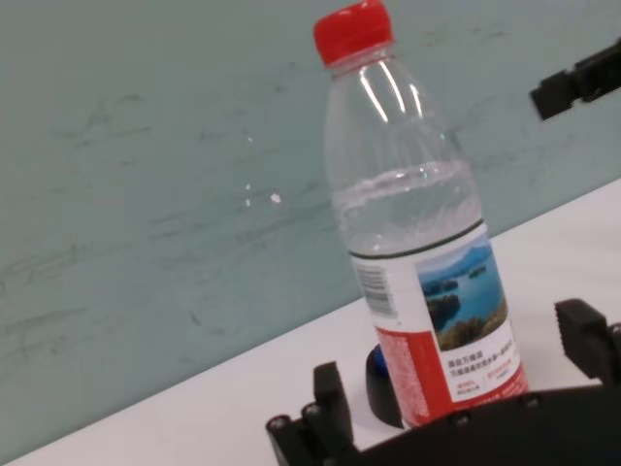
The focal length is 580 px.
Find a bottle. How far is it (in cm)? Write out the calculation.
Pixel: (406, 203)
Opposite edges: (340, 229), (475, 186)
Apparent span = √((475 - 340)² + (229 - 186)²) = 142 px
Physical span ≈ 6.1 cm
Depth = focal length × physical span / apparent span = 580 × 6.1 / 142 = 24.9 cm
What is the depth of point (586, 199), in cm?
68.1
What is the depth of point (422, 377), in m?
0.257
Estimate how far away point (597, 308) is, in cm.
42.0
